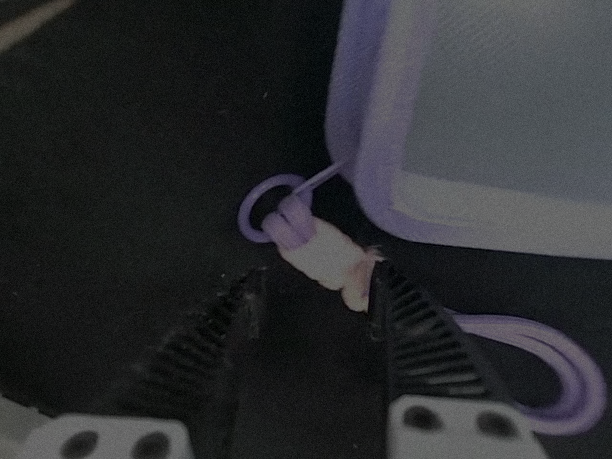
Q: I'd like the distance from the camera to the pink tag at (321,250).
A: The pink tag at (321,250) sits about 13.3 centimeters away.
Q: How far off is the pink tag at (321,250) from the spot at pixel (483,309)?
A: The distance is about 5.9 centimeters.
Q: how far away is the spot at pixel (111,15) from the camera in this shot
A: I'd estimate 11.1 centimeters.
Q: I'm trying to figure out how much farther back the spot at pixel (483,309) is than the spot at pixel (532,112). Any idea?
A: About 2.9 centimeters.
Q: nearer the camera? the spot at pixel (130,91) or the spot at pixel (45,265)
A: The spot at pixel (130,91) is closer to the camera.
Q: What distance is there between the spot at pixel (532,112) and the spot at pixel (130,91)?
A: Roughly 10.9 centimeters in a straight line.
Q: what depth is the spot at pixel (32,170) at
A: I'd estimate 12.8 centimeters.
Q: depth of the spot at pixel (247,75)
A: The depth is 11.6 centimeters.
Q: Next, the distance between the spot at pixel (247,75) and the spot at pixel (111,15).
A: ~3.7 centimeters
